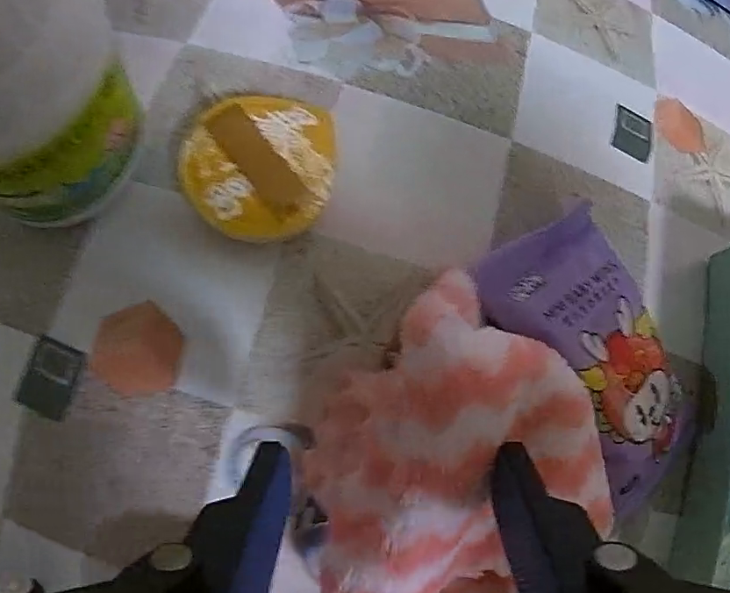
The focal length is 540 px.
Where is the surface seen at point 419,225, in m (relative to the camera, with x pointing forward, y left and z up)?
(0.181, -0.018, 0.024)

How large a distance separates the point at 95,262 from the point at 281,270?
0.063 m

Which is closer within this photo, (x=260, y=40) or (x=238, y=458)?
(x=238, y=458)

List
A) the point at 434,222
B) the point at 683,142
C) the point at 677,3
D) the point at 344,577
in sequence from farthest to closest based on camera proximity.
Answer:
1. the point at 677,3
2. the point at 683,142
3. the point at 434,222
4. the point at 344,577

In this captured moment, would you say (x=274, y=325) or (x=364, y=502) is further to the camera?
(x=274, y=325)

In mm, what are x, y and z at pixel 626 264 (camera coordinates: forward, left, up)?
(190, -100, 13)

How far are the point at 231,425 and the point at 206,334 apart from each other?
29 mm

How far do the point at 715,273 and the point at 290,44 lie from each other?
0.639 feet

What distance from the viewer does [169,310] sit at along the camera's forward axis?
16.2cm

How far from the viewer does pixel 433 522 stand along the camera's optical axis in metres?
0.110

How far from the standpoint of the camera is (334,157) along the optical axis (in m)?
0.167

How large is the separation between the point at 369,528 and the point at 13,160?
125 millimetres

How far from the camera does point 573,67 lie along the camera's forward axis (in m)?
0.210

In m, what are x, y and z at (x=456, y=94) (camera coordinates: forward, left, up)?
(0.196, -0.035, 0.079)

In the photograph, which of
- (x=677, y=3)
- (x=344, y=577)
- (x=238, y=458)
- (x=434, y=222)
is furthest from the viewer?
(x=677, y=3)

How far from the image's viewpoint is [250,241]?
0.527 feet

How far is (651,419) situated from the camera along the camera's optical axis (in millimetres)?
153

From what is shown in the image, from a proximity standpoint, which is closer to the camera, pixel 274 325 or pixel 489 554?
pixel 489 554

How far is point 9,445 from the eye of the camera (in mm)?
143

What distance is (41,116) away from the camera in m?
0.107

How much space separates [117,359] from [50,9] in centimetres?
10.5

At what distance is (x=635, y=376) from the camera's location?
15.4 cm

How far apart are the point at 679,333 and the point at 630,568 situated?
146 millimetres
